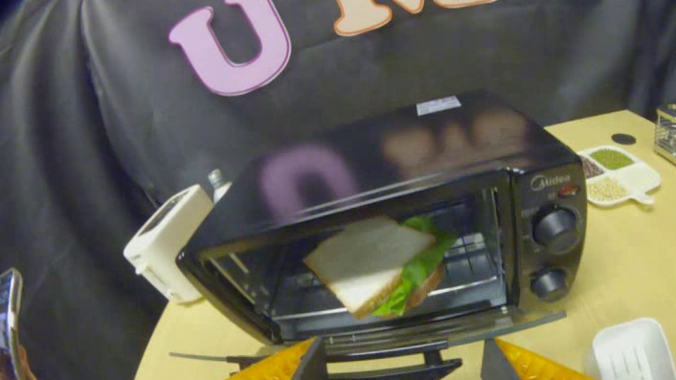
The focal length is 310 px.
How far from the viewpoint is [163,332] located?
1.428ft

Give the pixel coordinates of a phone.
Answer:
[8, 328]

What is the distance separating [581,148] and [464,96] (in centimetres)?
33.1

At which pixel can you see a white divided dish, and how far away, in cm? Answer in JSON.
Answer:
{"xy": [618, 176], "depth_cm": 34.0}

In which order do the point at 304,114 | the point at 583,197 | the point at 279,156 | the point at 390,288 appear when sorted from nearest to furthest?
1. the point at 583,197
2. the point at 390,288
3. the point at 279,156
4. the point at 304,114

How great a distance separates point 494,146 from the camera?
0.641 feet

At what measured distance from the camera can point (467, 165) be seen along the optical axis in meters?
0.186

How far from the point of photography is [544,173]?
0.515 ft

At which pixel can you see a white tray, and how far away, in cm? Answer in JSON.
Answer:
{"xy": [634, 355], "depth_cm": 13.7}

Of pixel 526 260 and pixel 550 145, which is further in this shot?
pixel 526 260

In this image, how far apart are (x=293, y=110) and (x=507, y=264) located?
0.611m

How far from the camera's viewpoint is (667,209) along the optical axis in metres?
0.251

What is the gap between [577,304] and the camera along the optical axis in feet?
0.734

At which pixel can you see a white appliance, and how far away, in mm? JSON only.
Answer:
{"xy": [169, 242], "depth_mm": 473}

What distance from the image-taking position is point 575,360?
176mm

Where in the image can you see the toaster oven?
[398,218]

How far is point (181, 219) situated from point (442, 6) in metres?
0.675

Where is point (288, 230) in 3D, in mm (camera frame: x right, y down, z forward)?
(-33, 30, 206)

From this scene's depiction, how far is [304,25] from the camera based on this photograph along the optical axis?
57.1 cm

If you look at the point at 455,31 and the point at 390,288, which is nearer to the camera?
the point at 390,288

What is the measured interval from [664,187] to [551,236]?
372 millimetres

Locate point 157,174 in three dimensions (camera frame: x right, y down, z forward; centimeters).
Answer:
(-54.7, -6.6, 83.0)
